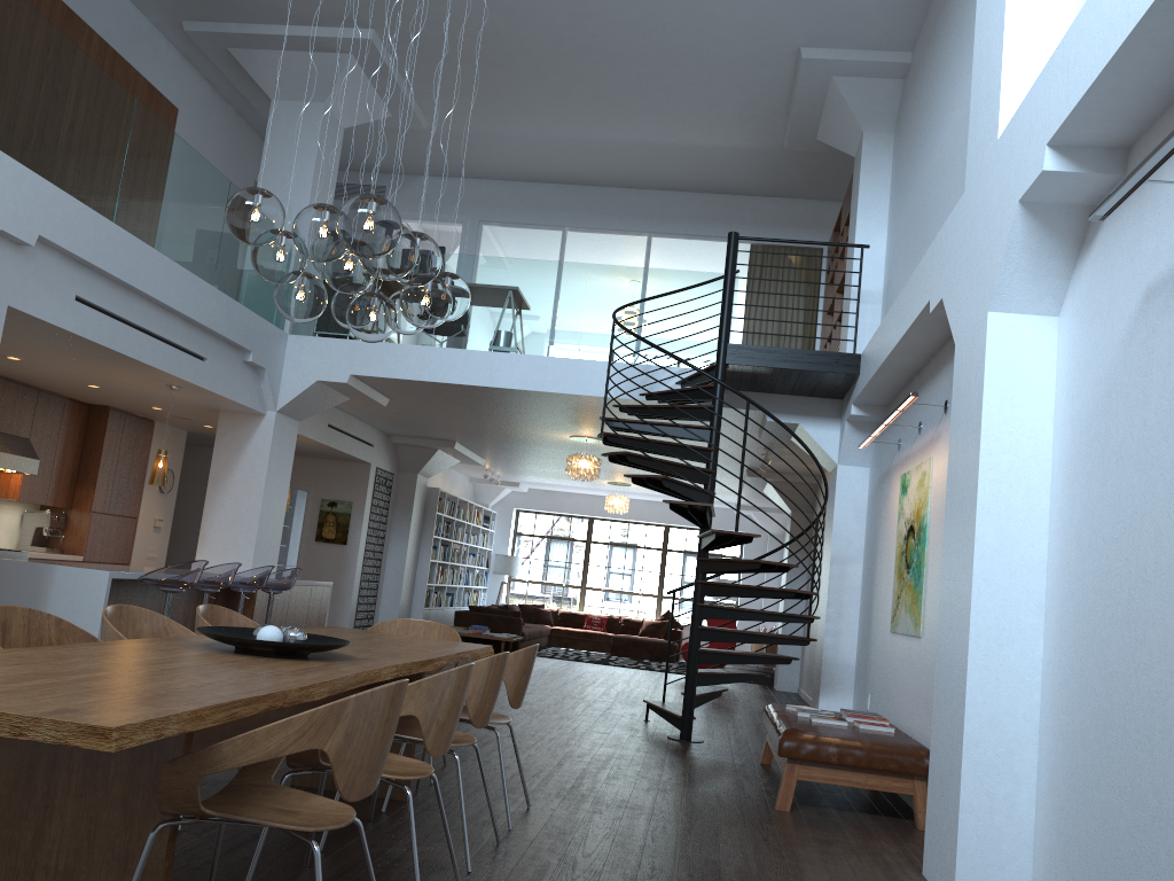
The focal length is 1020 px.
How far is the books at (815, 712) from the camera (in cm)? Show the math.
Edge pixels: (796, 713), (838, 713)
True size ≈ 28.1 cm
Size in pixels = 838 - 796 = 42 px
Depth = focal length · true size / size in pixels = 1020 · 28.1 / 42 = 682.4 cm
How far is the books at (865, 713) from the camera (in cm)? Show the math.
Edge pixels: (843, 714), (885, 717)
True size ≈ 29.7 cm
Size in pixels = √((885 - 843)² + (717 - 714)²) = 42 px
Depth = focal length · true size / size in pixels = 1020 · 29.7 / 42 = 721.3 cm
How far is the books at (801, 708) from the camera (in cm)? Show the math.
Edge pixels: (785, 707), (821, 710)
True size ≈ 25.2 cm
Size in pixels = √((821 - 785)² + (710 - 707)²) = 36 px
Depth = focal length · true size / size in pixels = 1020 · 25.2 / 36 = 714.0 cm
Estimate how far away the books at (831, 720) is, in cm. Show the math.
Edge pixels: (809, 719), (847, 722)
True size ≈ 24.6 cm
Size in pixels = √((847 - 809)² + (722 - 719)²) = 38 px
Depth = focal length · true size / size in pixels = 1020 · 24.6 / 38 = 660.3 cm
